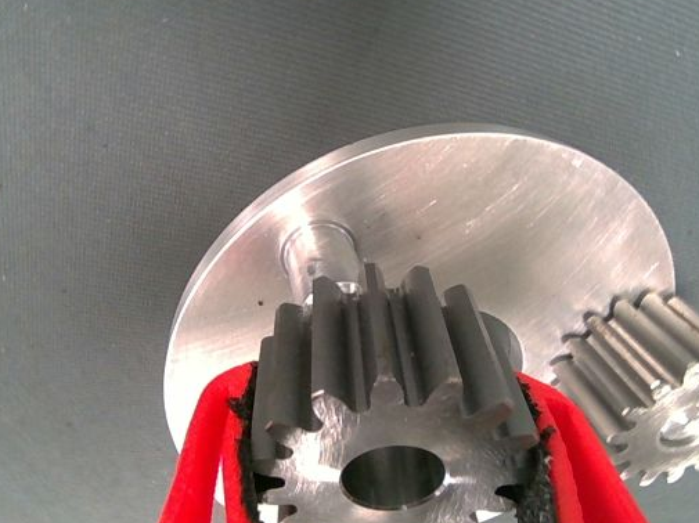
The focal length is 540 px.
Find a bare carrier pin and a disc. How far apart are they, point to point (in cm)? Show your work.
Bare carrier pin: pixel (316, 252), depth ~ 11.0 cm
Disc: pixel (458, 216), depth ~ 12.1 cm
Gap in the image plane ~ 3.3 cm
Depth gap = 12.1 - 11.0 = 1.1 cm
Distance = sqrt(gap in the image plane**2 + depth gap**2) = sqrt(3.3**2 + 1.1**2) = 3.5 cm
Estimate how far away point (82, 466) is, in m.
0.144
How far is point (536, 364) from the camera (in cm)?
14.7
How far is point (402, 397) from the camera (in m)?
0.071
